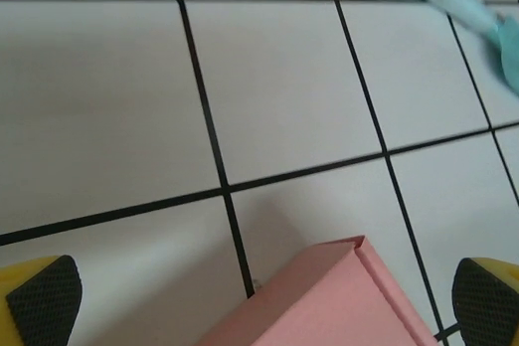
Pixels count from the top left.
How far are you from the box at x=341, y=319? Measure from the fingertips. No need to be exact.
roughly 66 millimeters
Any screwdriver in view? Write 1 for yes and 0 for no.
0
Could you tell me how far to the left or right the teal toy rake at x=481, y=22 is from the fingers? No need to be exact.
155 millimeters to the right.
